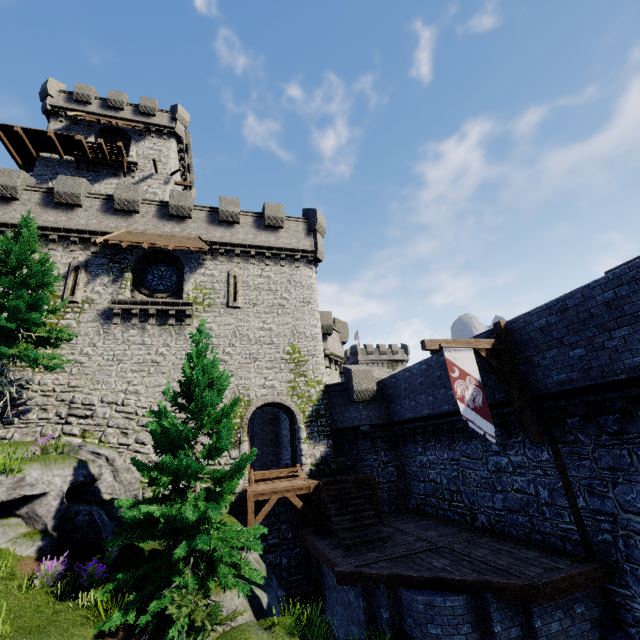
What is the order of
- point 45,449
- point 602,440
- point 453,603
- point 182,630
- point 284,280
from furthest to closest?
point 284,280, point 45,449, point 602,440, point 453,603, point 182,630

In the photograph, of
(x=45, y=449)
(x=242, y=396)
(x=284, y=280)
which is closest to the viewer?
(x=45, y=449)

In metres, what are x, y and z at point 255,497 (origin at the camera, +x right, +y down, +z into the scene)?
(-2.79, 7.67, 13.83)

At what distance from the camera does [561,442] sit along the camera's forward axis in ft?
31.9

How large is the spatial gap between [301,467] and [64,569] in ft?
34.4

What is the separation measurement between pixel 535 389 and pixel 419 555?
6.52 meters

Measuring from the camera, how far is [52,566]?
794 cm

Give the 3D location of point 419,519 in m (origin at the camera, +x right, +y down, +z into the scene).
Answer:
(4.59, 9.20, 14.75)

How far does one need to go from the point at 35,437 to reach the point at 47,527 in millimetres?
6676

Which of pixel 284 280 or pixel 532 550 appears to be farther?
pixel 284 280

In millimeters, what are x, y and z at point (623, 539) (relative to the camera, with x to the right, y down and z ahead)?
(7765, 5616, 8188)

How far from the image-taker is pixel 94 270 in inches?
714

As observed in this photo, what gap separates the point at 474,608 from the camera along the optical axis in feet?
26.8

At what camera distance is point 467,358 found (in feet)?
32.3

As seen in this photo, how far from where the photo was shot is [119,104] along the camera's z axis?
2861 centimetres

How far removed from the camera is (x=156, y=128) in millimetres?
29375

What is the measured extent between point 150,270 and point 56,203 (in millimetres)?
6040

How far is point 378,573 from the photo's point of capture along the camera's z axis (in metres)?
9.30

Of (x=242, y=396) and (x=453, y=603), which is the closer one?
(x=453, y=603)

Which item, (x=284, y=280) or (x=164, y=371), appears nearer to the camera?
(x=164, y=371)

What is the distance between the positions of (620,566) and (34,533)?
15.8 meters

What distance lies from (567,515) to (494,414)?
3315mm

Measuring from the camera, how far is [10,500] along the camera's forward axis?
29.0ft
